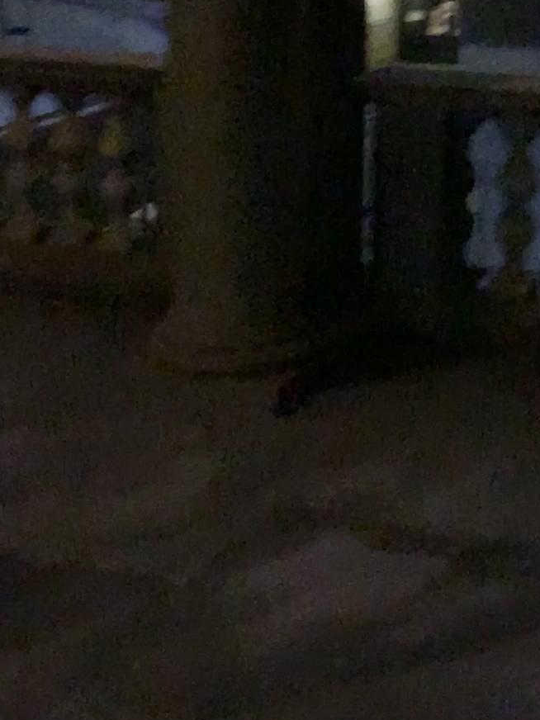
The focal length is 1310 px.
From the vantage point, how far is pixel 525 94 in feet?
14.3

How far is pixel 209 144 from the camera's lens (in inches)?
163

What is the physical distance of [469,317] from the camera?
4.73m

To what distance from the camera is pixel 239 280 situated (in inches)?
170

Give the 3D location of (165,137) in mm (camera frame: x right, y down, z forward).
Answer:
(-331, -705, 4162)

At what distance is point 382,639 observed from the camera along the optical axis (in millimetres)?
3022

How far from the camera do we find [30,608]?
3.17 metres

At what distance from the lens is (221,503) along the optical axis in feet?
12.1

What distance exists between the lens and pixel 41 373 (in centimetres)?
473

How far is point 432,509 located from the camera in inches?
143

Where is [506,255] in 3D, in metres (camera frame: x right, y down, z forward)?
(0.84, -0.37, 4.64)
